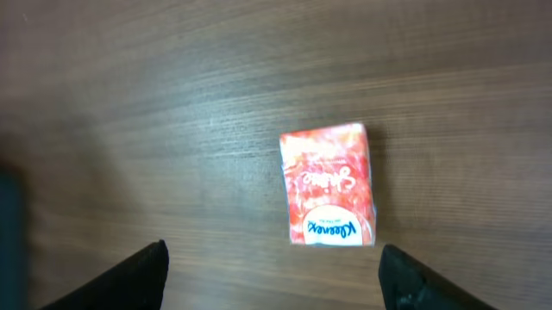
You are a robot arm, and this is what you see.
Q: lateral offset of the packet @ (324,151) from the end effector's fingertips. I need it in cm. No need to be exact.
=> 3 cm to the right
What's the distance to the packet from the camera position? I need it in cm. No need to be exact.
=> 17 cm
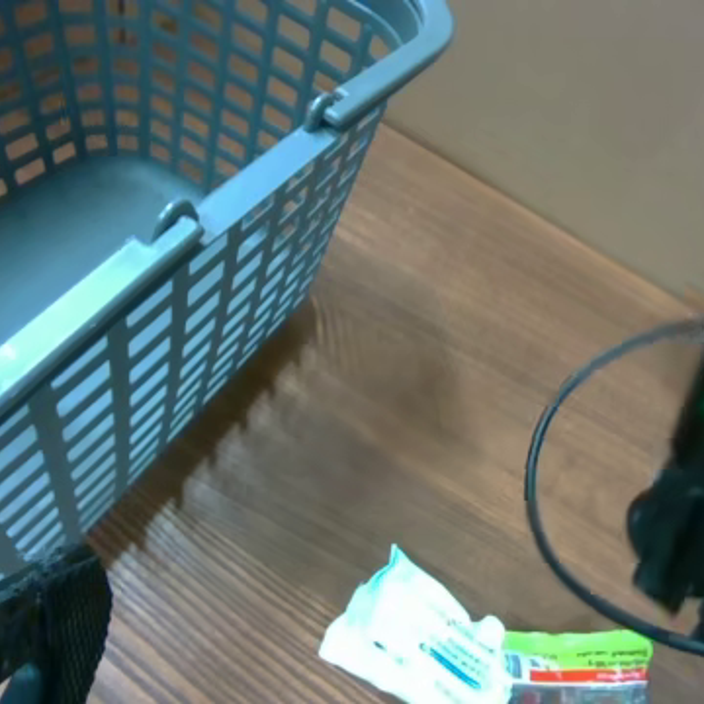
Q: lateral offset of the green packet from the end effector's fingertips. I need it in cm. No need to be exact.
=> 9 cm to the right
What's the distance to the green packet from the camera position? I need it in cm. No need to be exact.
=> 43 cm
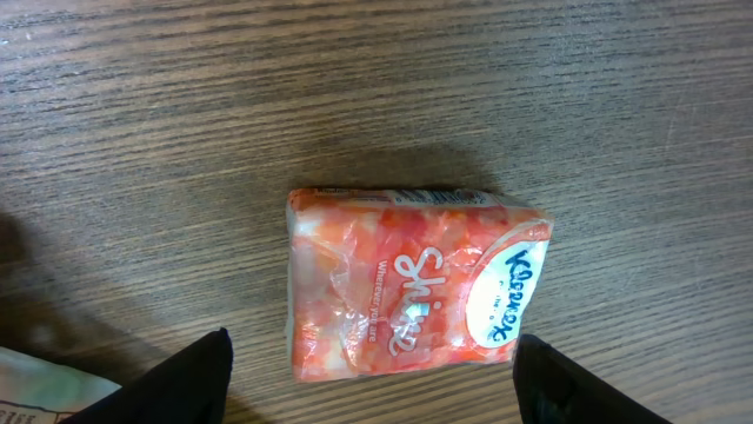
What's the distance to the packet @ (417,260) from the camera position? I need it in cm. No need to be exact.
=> 10 cm
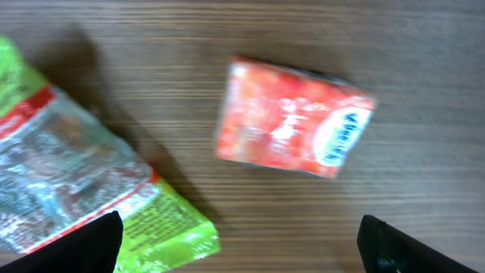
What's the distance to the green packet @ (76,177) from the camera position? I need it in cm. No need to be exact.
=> 14 cm
